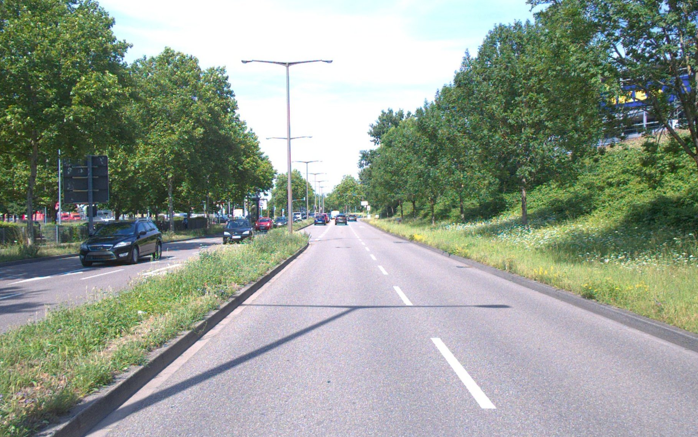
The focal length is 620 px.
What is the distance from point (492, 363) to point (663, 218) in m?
16.1

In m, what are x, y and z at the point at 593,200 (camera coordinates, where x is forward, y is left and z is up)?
(30.57, -12.18, 0.83)

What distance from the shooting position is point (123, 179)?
4899 centimetres

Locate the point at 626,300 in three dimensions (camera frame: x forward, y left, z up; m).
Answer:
(9.88, -4.46, -1.26)

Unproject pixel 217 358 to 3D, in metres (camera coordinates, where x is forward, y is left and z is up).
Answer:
(6.77, 1.44, -1.46)

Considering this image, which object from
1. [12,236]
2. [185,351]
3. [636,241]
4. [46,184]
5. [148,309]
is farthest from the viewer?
[46,184]

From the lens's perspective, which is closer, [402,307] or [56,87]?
[402,307]

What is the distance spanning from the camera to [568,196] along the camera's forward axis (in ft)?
119

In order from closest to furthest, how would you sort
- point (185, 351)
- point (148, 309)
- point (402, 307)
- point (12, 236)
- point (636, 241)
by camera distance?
point (185, 351), point (148, 309), point (402, 307), point (636, 241), point (12, 236)

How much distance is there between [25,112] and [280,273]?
15854mm

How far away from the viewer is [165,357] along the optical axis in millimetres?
6243

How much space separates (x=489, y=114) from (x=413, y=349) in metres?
20.5

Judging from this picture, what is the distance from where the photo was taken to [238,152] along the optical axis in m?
56.1

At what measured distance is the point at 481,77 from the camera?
27.8 m

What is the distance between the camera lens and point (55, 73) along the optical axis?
2654cm

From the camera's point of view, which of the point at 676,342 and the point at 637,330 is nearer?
the point at 676,342

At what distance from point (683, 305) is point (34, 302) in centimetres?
1109

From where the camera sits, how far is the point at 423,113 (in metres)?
43.0

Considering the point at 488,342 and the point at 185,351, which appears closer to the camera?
the point at 185,351

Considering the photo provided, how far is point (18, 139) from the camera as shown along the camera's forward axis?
32038mm

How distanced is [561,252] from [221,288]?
36.8 feet

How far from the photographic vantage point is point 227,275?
41.0 ft

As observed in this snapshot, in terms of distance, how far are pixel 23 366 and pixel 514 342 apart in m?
5.47
